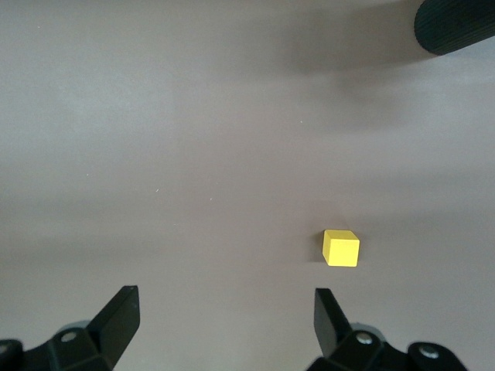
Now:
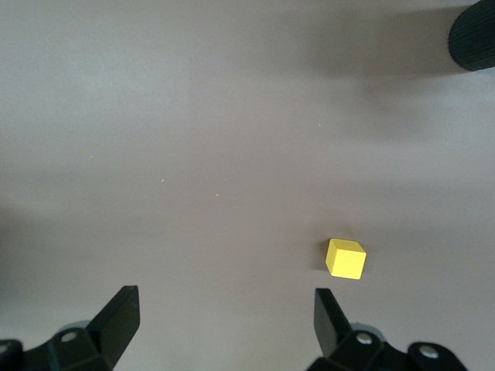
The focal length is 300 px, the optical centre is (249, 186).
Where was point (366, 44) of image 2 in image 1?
[337, 40]
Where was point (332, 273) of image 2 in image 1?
[329, 263]
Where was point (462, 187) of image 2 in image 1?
[446, 167]
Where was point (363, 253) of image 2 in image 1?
[357, 241]
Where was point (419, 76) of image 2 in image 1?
[391, 65]
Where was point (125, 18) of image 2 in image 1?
[107, 40]
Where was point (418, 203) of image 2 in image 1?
[405, 187]
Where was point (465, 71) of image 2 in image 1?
[434, 56]
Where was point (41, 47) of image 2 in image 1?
[30, 76]
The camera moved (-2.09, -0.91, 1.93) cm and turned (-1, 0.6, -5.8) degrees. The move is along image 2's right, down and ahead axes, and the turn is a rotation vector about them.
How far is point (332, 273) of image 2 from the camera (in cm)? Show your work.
Same point in image 1: (329, 263)
Lens distortion: small
Corrected for the turn = (329, 263) rotated by (1, -0.6, 5.8) degrees = (317, 265)
Shift in x = 317 - 332 = -15 px
Pixels from centre = 317 - 249 = 68 px
Depth = (focal length · move right - pixels from centre · move ahead) / shift = (300 · (-2.09) - 68 · 1.93) / (-15) = (-627 - 131.24) / (-15) = -758.24 / (-15) = 50.5 cm
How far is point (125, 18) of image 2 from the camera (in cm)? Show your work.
Same point in image 1: (107, 40)
Lens distortion: small
Corrected for the turn = (107, 40) rotated by (1, -0.6, 5.8) degrees = (118, 19)
Shift in x = 118 - 125 = -7 px, too small to triangulate
Depth ≈ 46.9 cm
